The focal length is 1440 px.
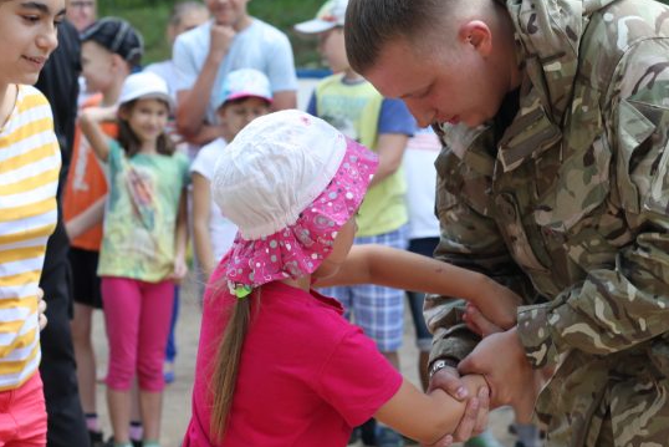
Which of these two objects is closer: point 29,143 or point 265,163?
point 265,163

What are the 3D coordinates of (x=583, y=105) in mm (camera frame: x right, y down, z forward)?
(467, -222, 2682)

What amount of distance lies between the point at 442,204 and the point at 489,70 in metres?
0.56

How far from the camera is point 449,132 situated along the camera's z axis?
10.0ft

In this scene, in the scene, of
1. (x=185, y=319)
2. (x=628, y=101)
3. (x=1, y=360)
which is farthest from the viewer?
(x=185, y=319)

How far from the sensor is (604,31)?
268cm

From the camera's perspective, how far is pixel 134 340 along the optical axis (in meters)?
6.32

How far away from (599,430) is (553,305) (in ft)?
1.22

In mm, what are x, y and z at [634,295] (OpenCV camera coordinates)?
(544, 131, 2590)

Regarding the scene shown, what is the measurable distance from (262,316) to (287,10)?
11323 mm

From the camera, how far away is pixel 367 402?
9.11 feet

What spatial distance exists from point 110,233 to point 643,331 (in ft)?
13.3

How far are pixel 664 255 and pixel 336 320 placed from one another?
2.14 ft

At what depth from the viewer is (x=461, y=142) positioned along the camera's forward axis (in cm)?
300

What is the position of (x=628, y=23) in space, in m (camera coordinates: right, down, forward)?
(0.55, -0.38, 2.68)

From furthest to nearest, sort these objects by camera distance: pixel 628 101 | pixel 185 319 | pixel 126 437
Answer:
pixel 185 319
pixel 126 437
pixel 628 101

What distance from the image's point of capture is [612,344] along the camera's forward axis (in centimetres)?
268

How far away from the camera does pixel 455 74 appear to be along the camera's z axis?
106 inches

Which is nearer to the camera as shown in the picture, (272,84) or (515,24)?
(515,24)

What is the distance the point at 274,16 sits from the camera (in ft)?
45.2

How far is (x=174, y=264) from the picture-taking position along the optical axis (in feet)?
21.2

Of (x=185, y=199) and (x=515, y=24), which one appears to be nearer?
(x=515, y=24)

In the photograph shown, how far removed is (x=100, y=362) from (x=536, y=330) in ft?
19.9
